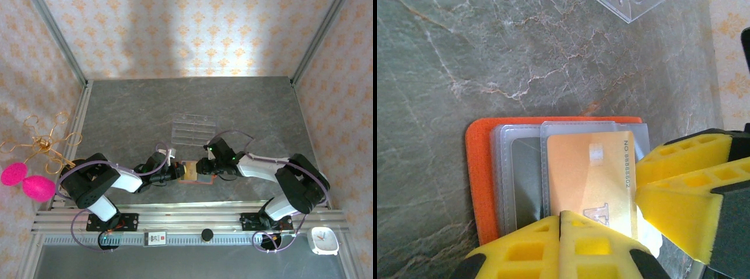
gripper lateral delta to the dark card at <525, 174> - 0.6 inches left
the gold card at <589, 174> alignment move from the tool axis - 0.5 inches right, then 0.5 inches up
the card holder at <481, 174> alignment move from the tool axis - 1.2 inches left, then 1.0 inches up
the dark card at <525, 174> vertical alignment error from the gripper's centerline, hand camera - 0.9 inches up
